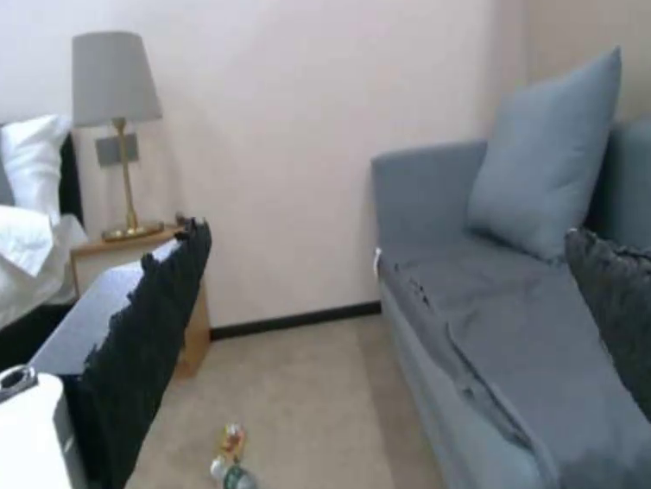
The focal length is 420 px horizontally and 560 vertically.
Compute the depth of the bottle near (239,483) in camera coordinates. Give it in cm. ~101 cm
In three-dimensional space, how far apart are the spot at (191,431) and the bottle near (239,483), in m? ~0.42 m
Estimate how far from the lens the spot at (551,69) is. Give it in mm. ~1726 mm
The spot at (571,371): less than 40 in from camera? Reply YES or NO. YES
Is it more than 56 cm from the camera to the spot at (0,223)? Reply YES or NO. YES
